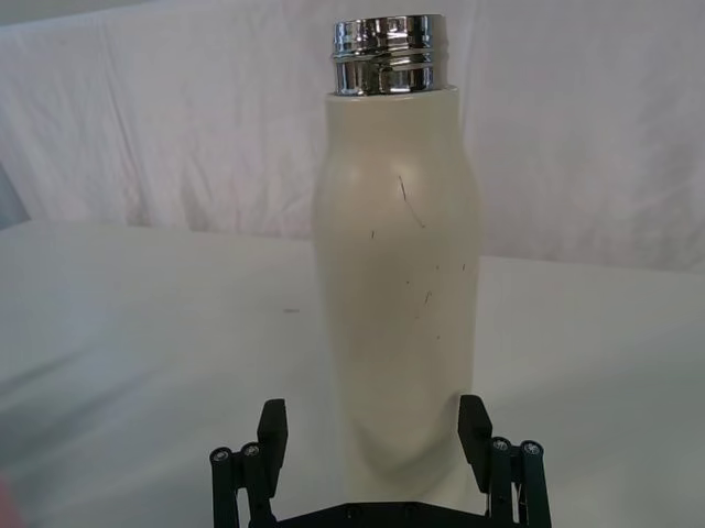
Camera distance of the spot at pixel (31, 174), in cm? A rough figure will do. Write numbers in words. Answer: seventy-eight centimetres
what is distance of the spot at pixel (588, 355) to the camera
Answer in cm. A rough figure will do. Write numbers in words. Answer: thirty-two centimetres
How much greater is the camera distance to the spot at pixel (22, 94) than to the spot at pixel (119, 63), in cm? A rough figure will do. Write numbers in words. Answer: nine centimetres
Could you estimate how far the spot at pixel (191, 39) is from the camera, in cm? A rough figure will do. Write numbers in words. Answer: fifty-five centimetres
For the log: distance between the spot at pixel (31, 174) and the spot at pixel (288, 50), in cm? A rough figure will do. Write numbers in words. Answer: fifty-eight centimetres
